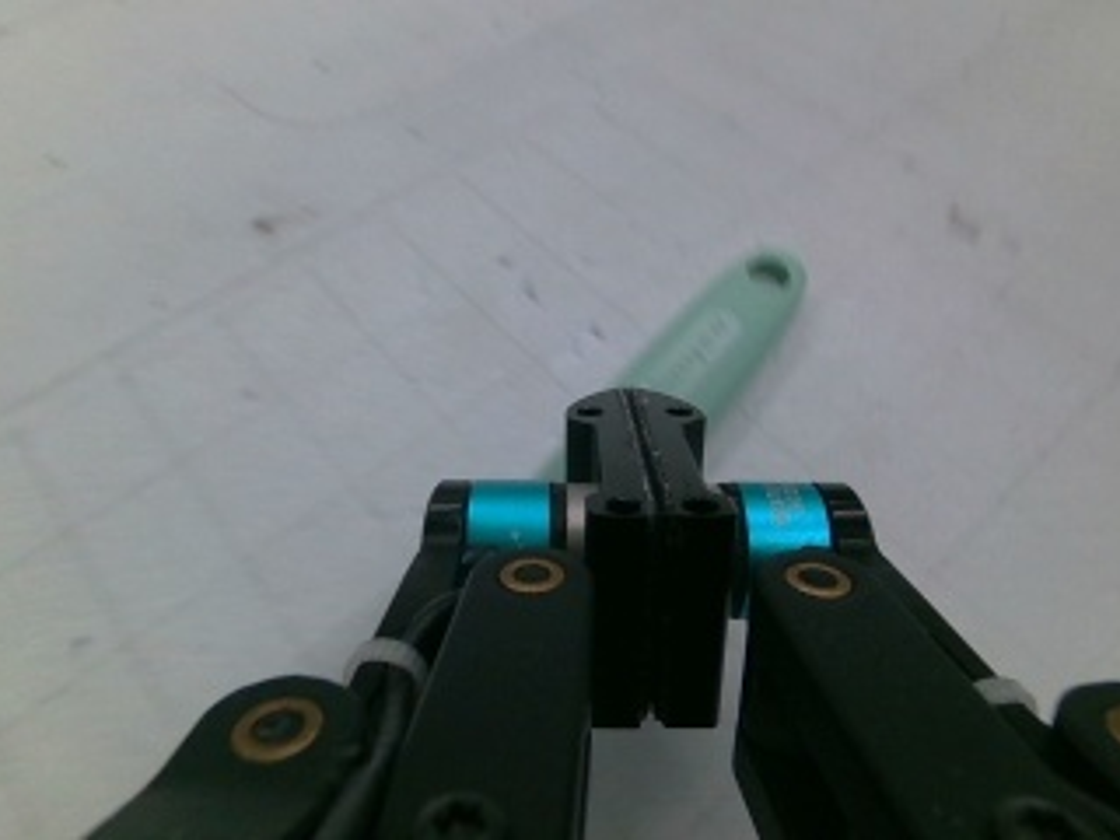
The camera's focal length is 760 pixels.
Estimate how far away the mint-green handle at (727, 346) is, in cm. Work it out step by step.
Physical size ≈ 1.8 cm
Edges: (687, 306), (754, 373)
Size in the image = √((754 - 687)² + (373 - 306)²) = 95 px
Depth = focal length × physical size / size in the image = 760 × 1.8 / 95 = 14.4 cm
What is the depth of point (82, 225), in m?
0.160
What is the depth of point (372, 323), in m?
0.144
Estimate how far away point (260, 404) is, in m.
0.134
